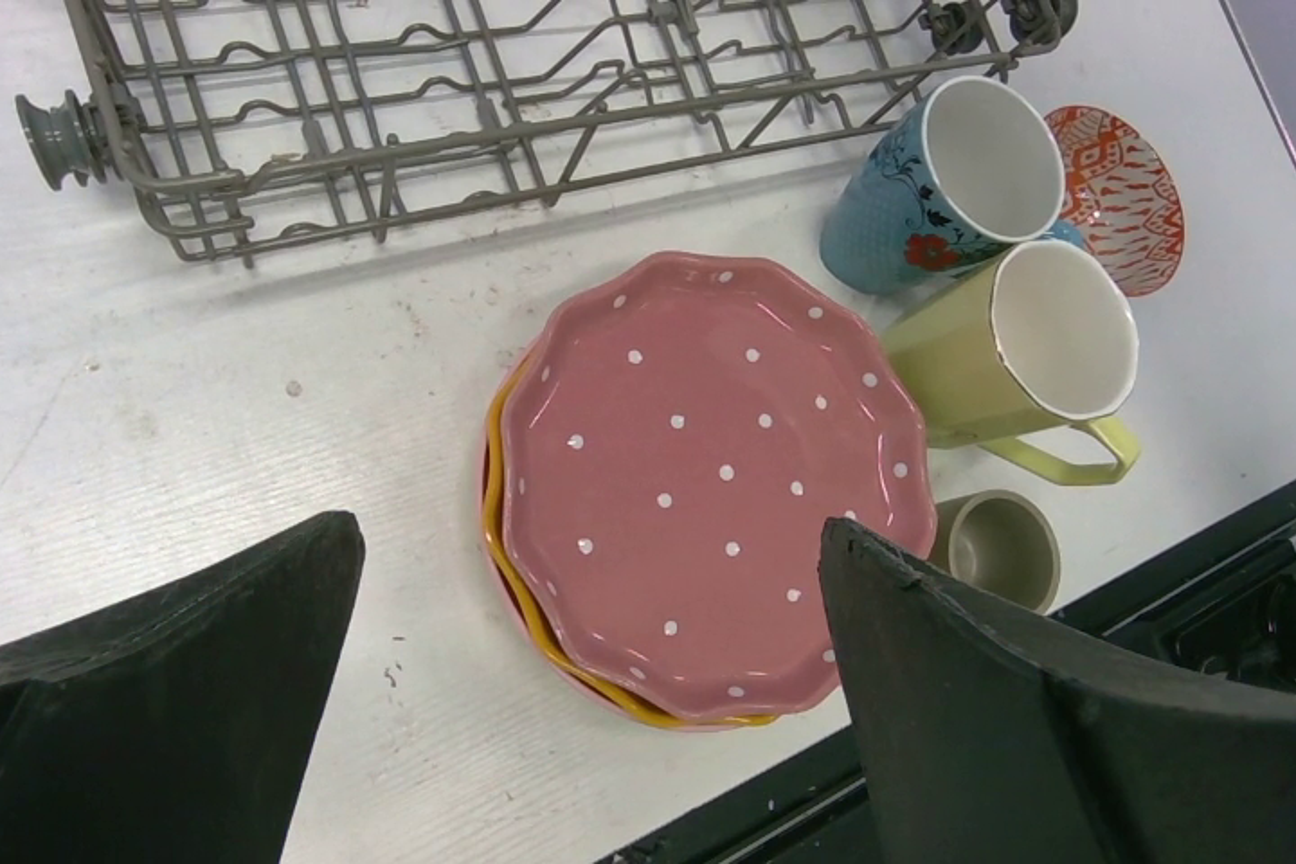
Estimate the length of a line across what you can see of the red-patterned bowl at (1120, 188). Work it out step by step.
Physical span ~ 11.8 cm
Edges: (1051, 112), (1177, 268)
Span in pixels = sqrt((1177 - 1051)**2 + (268 - 112)**2) = 201 px
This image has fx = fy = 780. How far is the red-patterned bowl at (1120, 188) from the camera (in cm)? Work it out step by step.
Depth = focal length * physical span / span in pixels = 780 * 11.8 / 201 = 45.8 cm
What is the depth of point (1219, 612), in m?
0.477
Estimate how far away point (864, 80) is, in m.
0.425
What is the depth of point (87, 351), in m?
0.315
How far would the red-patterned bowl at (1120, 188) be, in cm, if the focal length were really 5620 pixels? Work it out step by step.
Depth = focal length * physical span / span in pixels = 5620 * 11.8 / 201 = 329.9 cm
